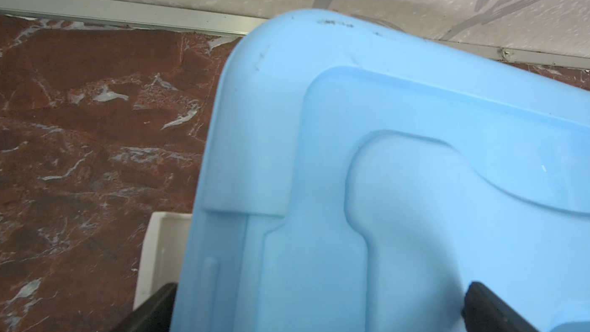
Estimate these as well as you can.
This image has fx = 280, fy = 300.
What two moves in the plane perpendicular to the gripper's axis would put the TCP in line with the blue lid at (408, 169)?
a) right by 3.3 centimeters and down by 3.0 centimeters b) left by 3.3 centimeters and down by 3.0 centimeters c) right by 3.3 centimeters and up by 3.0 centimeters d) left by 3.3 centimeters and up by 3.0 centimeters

c

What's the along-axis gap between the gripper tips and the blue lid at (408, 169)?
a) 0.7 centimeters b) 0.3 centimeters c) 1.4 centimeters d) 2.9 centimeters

d

